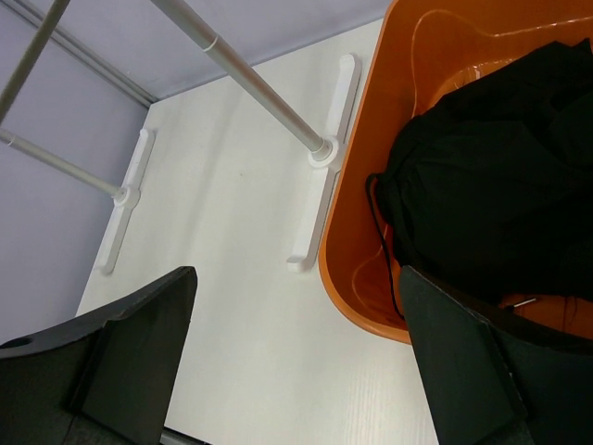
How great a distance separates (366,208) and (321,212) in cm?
16.5

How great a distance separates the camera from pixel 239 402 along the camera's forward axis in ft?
1.62

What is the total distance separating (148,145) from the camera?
2.869 feet

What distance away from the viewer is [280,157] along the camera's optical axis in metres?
0.63

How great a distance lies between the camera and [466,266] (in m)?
0.30

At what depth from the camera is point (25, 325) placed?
750mm

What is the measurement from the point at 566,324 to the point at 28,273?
0.92 meters

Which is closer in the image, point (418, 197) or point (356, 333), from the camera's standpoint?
point (418, 197)

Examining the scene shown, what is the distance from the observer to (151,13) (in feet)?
2.37

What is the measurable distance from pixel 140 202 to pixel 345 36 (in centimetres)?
55.5

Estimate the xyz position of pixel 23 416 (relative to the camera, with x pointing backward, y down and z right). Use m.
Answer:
(-0.060, 0.032, -0.046)

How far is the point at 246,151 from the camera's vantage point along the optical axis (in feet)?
2.24

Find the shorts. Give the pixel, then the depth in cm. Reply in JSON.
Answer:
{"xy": [491, 185], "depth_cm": 27.5}

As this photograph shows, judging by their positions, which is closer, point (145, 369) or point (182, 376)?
point (145, 369)

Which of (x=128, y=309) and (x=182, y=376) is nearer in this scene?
(x=128, y=309)

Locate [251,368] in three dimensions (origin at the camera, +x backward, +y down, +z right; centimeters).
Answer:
(-50.3, 19.7, -6.8)

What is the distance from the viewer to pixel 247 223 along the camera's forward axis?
610 millimetres

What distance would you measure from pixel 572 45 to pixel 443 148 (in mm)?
238
